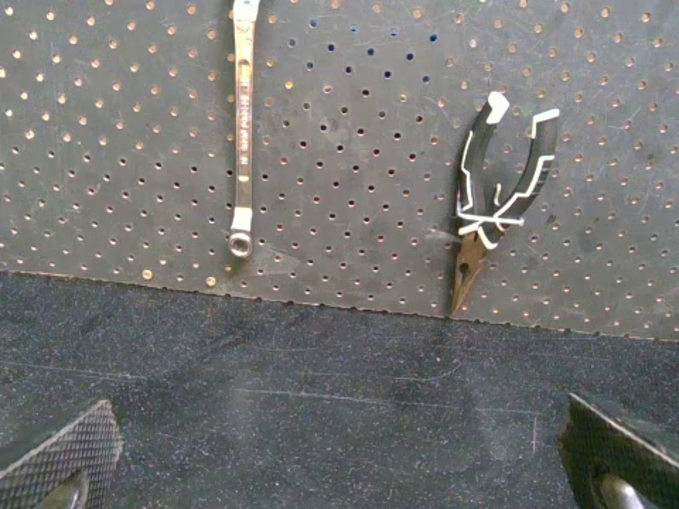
Tell me whether the surface at [186, 283] is closer to the camera than the wrench at [244, 127]. No.
I need to know: is the surface at [655, 236] over 600 millimetres from the camera? No.
I need the actual distance from the wrench at [244, 127] to the pegboard at [53, 168], not the on-screen one. Roughly is fine. Write numbers in words. One hundred fifty-one millimetres.
Estimate the distance from the camera to the surface at [293, 62]. Roughly is fine. Write numbers in words. Three hundred two millimetres.
Along the viewing direction, how far away is the pegboard at [53, 168]? Roughly is fine. Write numbers in words. Three hundred thirty-two millimetres.
Depth estimate for the surface at [395, 340], please. Roughly is fine. Write numbers in words. Three hundred fifty-five millimetres.
how far away is the surface at [228, 77] from the camera in this shot
Roughly is fine. Write numbers in words. Three hundred six millimetres.
